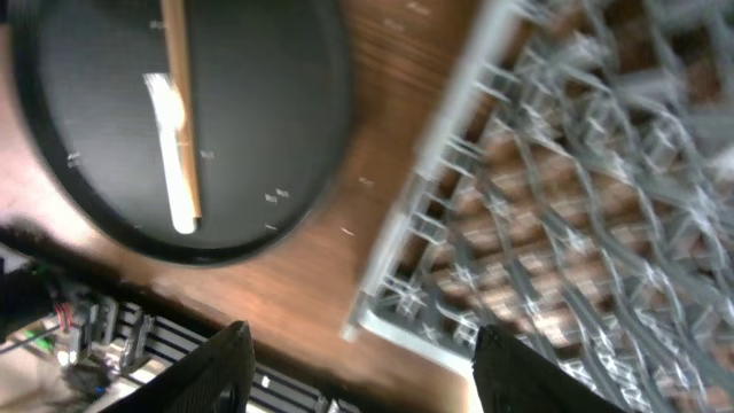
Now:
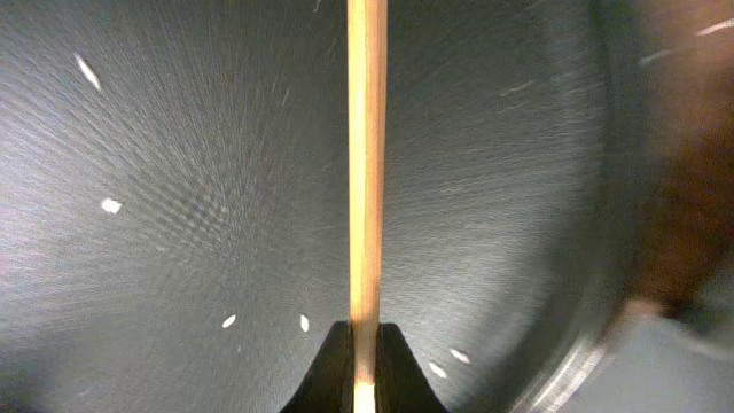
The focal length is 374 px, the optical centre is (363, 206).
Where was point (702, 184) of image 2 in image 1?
[427, 82]
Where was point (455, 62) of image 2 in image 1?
[305, 36]
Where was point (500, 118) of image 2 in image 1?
[328, 58]
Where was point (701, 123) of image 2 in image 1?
[418, 53]
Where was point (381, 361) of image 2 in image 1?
on the gripper
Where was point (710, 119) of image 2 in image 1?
[422, 51]
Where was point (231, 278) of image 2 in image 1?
[223, 145]
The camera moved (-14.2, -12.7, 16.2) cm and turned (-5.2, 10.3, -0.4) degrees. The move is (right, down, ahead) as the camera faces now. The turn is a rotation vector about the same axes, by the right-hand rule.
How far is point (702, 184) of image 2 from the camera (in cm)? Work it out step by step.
In image 1: (427, 82)
Lens distortion: small
Corrected for the turn = (427, 82) rotated by (5.2, -10.3, 0.4) degrees = (361, 45)
Parallax in x = 361 - 702 = -341 px
Pixels from centre = 361 - 363 = -2 px
Depth = (focal length * move right - pixels from centre * move ahead) / parallax = (374 * (-14.2) - (-2) * 16.2) / (-341) = (-5310.8 - (-32.4)) / (-341) = -5278.4 / (-341) = 15.5 cm
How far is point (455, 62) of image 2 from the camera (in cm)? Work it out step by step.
In image 1: (305, 36)
Lens distortion: small
Corrected for the turn = (305, 36) rotated by (5.2, -10.3, 0.4) degrees = (230, -17)
Parallax in x = 230 - 455 = -225 px
Pixels from centre = 230 - 363 = -133 px
Depth = (focal length * move right - pixels from centre * move ahead) / parallax = (374 * (-14.2) - (-133) * 16.2) / (-225) = (-5310.8 - (-2154.6)) / (-225) = -3156.2 / (-225) = 14.0 cm
